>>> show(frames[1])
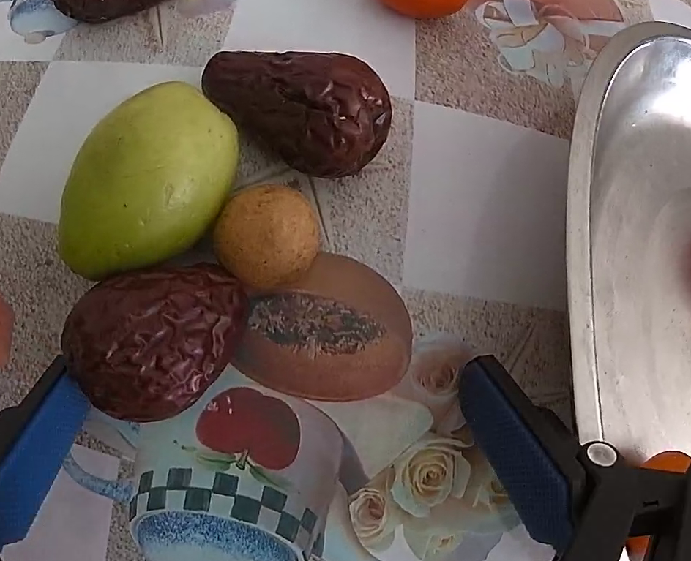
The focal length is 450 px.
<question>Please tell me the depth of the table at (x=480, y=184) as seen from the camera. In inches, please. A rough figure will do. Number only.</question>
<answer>5</answer>
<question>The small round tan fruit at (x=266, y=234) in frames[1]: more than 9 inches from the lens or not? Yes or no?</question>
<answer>No</answer>
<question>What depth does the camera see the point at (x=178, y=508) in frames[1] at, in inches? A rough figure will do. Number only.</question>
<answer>4</answer>
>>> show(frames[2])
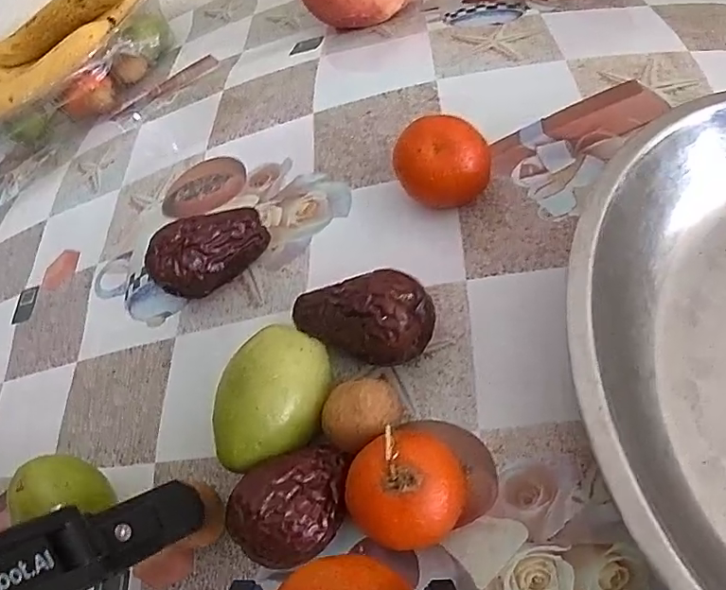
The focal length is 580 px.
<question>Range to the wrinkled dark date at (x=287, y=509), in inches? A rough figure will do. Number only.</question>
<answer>6</answer>
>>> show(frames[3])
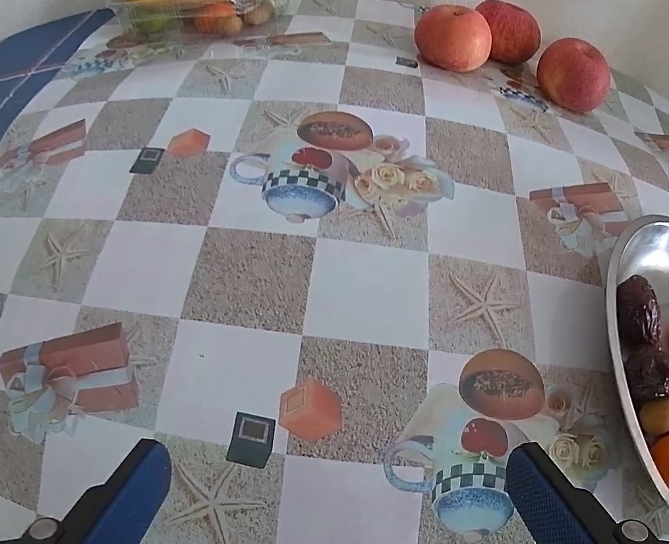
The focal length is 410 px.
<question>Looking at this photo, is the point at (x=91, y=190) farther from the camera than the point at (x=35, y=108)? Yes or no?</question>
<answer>No</answer>
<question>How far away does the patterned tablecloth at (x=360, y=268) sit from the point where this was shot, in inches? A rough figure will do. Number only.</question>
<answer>9</answer>
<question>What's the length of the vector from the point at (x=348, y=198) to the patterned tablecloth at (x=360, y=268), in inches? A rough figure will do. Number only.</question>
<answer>2</answer>
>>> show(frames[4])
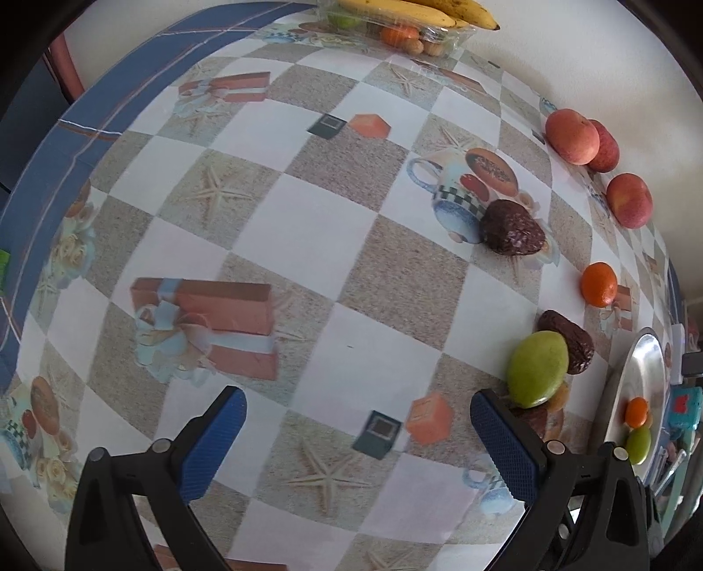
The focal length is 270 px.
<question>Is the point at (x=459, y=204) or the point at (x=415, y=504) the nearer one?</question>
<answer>point at (x=415, y=504)</answer>
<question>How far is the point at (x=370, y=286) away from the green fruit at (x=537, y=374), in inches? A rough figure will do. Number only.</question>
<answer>4</answer>
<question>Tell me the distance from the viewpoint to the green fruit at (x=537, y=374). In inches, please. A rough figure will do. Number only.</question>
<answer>5</answer>
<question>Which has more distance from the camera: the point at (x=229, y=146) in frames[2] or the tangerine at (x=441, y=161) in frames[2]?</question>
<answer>point at (x=229, y=146) in frames[2]</answer>
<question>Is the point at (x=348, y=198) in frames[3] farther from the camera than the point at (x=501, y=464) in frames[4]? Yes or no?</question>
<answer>Yes</answer>
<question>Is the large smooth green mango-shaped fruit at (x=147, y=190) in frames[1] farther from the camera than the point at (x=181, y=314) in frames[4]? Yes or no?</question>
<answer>No</answer>
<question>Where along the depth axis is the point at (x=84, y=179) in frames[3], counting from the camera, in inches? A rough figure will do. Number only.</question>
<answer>10</answer>
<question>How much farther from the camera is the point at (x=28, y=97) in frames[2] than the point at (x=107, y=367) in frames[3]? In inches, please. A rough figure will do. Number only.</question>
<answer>8</answer>
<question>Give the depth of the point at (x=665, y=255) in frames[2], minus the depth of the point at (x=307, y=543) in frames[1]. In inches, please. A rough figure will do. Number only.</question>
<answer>3</answer>
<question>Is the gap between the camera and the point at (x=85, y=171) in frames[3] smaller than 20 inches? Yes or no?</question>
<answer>Yes</answer>
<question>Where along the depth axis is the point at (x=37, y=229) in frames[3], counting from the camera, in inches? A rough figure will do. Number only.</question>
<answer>9</answer>
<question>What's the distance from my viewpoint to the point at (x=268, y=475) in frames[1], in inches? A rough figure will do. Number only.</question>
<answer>4</answer>
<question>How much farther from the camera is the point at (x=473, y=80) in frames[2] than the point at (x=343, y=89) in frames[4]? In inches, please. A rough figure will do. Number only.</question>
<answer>4</answer>
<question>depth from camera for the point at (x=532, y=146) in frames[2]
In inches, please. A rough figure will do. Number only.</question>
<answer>10</answer>
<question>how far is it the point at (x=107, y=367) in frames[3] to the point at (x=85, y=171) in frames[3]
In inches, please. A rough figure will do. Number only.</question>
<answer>6</answer>
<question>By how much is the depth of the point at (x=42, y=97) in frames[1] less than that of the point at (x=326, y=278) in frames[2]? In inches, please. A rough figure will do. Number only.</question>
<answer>5</answer>
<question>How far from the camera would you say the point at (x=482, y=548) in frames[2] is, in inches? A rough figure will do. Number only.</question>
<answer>6</answer>
